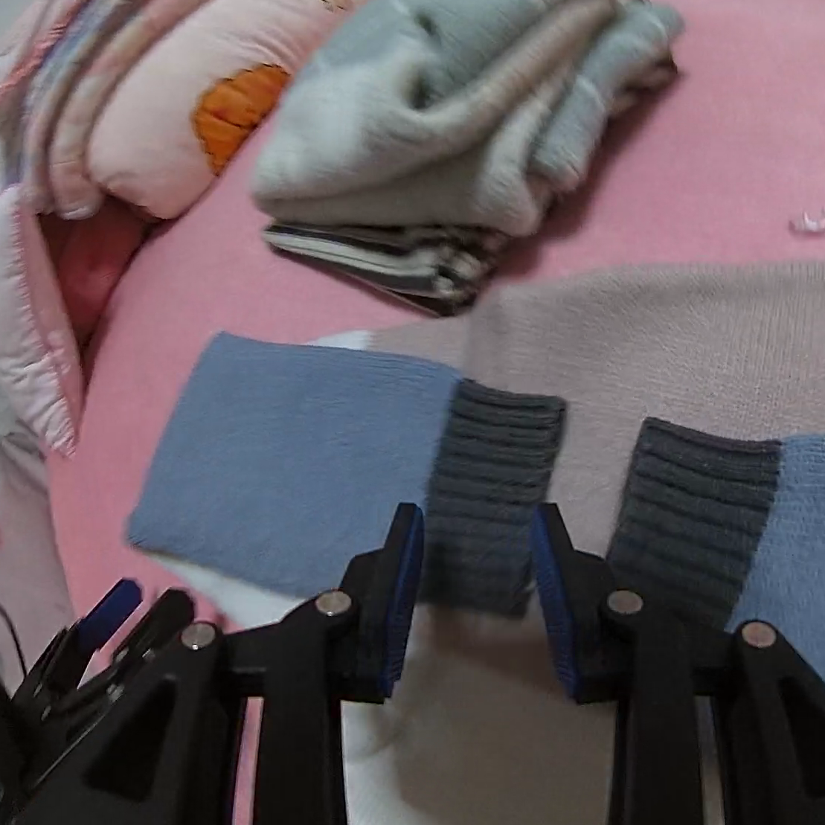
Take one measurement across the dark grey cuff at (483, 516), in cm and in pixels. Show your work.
Physical span ~ 7.1 cm
Opposite edges: (465, 609), (509, 392)
Span in the image = sqrt((509 - 465)**2 + (609 - 392)**2) = 221 px
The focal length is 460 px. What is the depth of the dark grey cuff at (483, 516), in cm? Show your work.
Distance from the camera = focal length * physical span / span in the image = 460 * 7.1 / 221 = 14.8 cm
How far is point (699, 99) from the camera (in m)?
0.183
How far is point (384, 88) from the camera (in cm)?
13.0
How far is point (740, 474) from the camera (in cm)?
10.5
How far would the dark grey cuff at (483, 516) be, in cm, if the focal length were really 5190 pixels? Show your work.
Distance from the camera = focal length * physical span / span in the image = 5190 * 7.1 / 221 = 166.7 cm
